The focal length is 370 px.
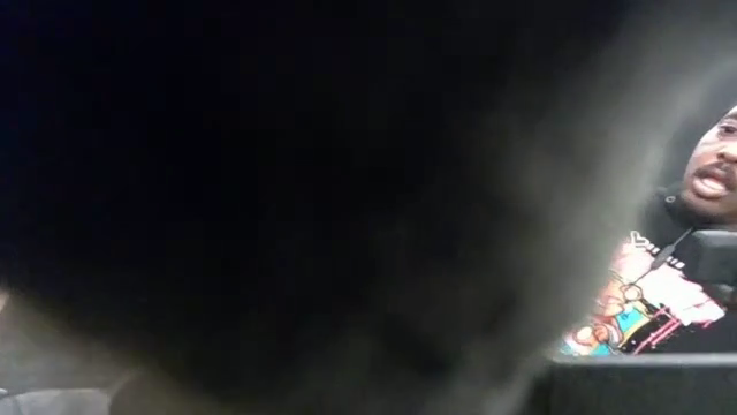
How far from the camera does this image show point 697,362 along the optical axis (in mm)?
34

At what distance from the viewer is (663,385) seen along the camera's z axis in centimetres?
3.4

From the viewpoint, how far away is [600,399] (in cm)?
3.5

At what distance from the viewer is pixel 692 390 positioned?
0.03m

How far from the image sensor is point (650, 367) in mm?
34
